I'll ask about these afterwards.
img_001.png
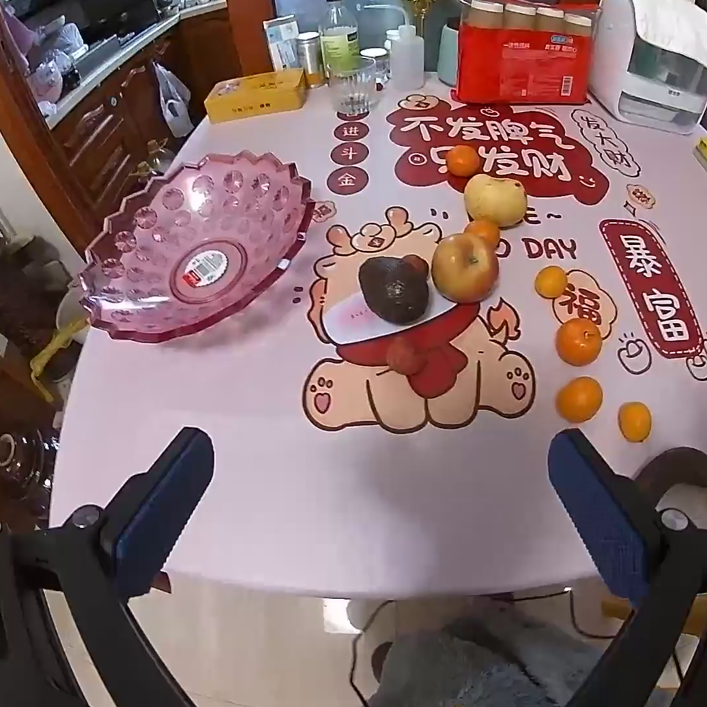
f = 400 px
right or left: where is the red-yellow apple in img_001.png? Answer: right
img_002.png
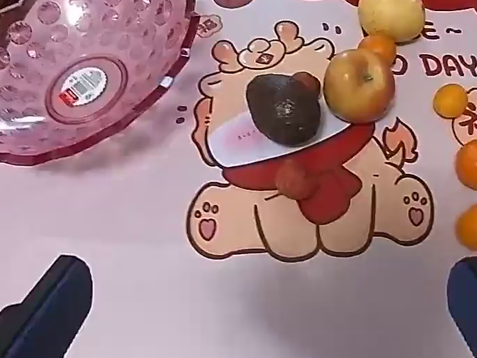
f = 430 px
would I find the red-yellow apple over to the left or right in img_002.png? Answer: right
